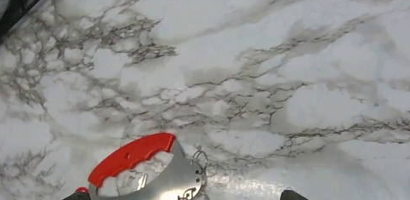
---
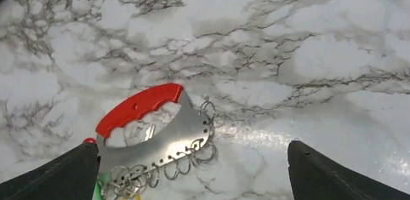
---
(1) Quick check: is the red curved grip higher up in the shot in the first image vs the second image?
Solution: no
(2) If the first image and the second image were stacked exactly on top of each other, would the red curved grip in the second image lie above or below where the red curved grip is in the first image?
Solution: above
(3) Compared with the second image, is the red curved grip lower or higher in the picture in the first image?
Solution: lower
